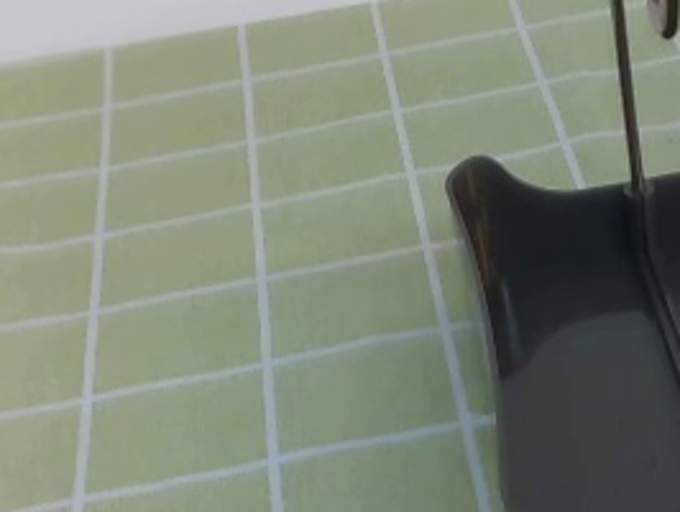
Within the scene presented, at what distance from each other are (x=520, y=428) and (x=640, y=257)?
72 mm

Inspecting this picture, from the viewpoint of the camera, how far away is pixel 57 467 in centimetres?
39.8

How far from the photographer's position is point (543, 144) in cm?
48.7

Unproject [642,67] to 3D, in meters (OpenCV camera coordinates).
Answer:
(0.101, -0.063, 0.516)

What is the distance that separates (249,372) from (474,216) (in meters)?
0.07

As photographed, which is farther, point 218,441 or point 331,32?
point 331,32

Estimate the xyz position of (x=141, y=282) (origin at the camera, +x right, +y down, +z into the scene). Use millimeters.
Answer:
(-58, 8, 462)

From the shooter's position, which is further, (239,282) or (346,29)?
(346,29)

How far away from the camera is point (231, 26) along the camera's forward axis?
1.941ft

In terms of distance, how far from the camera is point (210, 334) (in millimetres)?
434

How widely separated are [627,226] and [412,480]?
0.10 meters

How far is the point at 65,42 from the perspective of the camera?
0.59m

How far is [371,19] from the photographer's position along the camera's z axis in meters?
0.58

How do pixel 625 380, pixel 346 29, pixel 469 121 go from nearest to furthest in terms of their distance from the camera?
1. pixel 625 380
2. pixel 469 121
3. pixel 346 29

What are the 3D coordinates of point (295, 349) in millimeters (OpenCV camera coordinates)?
(-12, 25, 422)

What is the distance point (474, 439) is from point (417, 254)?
0.09m

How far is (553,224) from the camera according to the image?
42.0 cm

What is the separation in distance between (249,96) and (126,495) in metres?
0.20

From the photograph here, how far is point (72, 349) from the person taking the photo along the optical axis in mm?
440

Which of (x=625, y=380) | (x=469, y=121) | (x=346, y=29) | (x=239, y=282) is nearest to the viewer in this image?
(x=625, y=380)

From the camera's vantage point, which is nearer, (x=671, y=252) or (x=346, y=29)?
(x=671, y=252)

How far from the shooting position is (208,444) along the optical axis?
0.40 metres

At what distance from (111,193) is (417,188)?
101 millimetres
